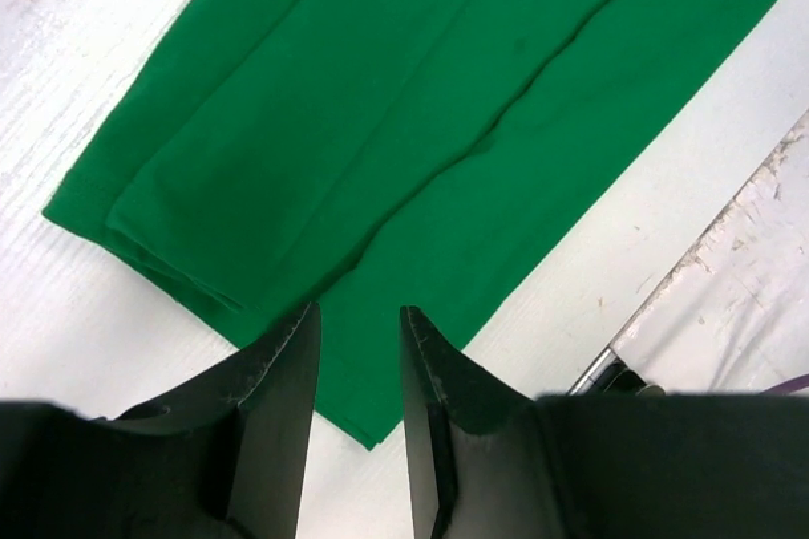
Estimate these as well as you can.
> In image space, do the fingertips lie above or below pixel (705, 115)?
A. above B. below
B
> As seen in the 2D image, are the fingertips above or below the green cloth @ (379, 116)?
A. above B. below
B
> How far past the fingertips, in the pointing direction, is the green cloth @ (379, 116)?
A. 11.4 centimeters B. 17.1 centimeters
A
